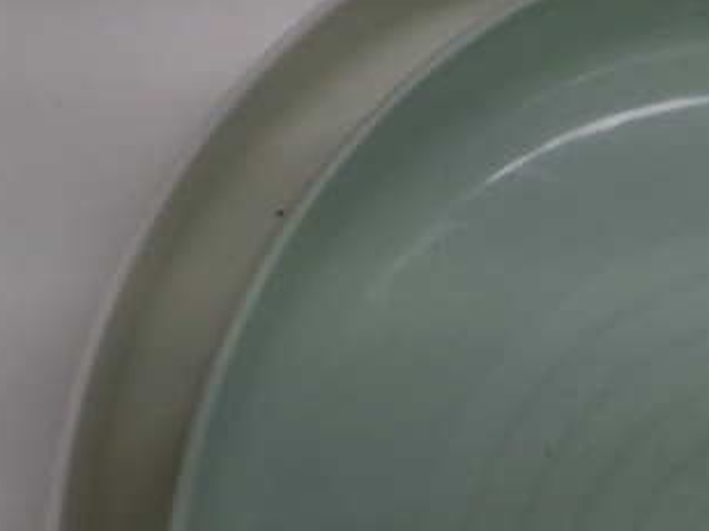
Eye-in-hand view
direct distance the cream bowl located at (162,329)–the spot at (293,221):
2.3 cm
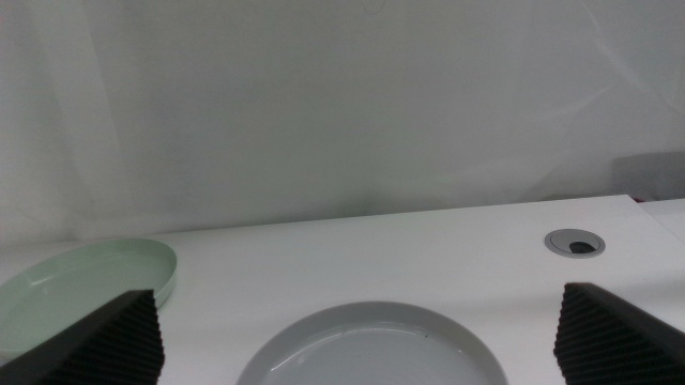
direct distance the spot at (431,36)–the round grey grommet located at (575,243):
26.9 cm
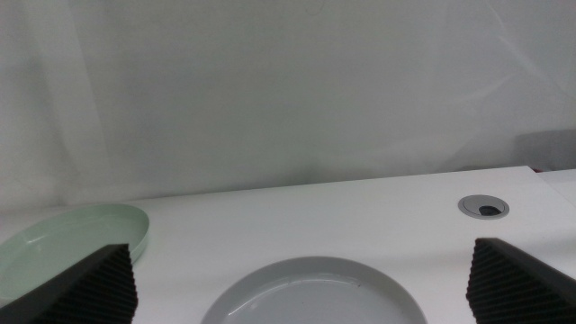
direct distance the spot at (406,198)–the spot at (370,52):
20.3 cm
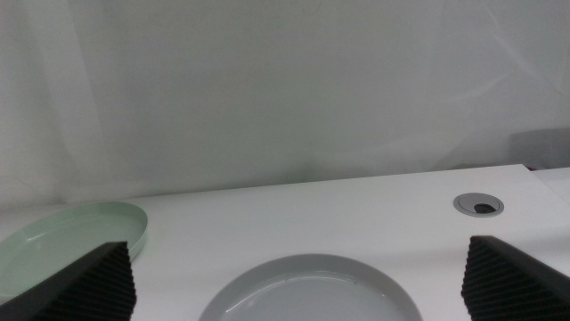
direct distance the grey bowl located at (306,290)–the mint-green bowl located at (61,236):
34.9 cm
